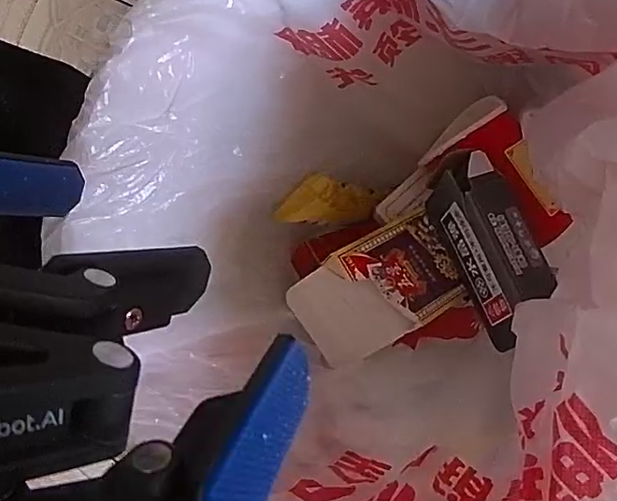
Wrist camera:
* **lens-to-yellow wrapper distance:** 33.2 centimetres.
